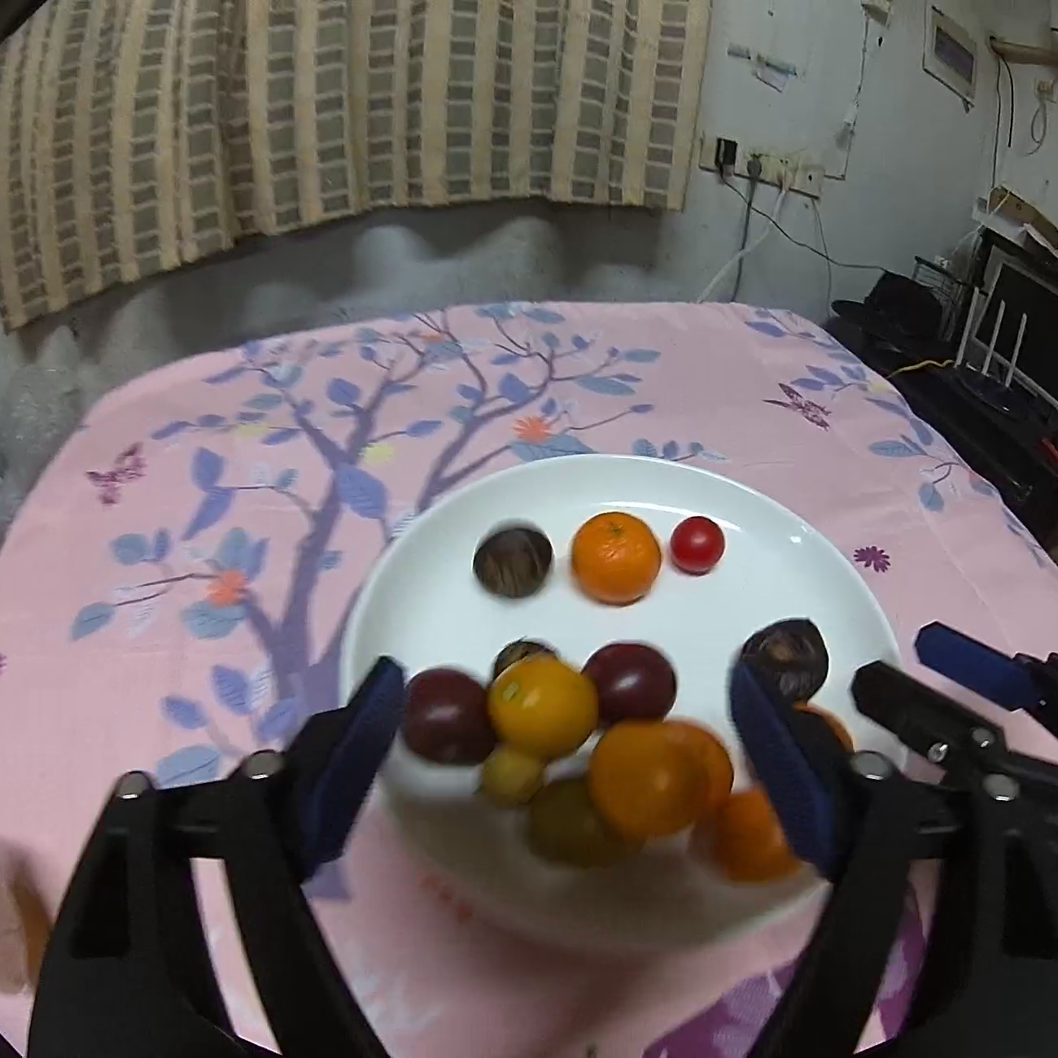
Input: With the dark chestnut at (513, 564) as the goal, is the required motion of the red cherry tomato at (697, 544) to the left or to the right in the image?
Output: left
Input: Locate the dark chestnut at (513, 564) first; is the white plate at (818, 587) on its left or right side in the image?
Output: right
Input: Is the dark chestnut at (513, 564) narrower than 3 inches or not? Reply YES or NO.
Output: YES
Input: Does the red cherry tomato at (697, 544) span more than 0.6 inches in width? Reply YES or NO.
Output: YES
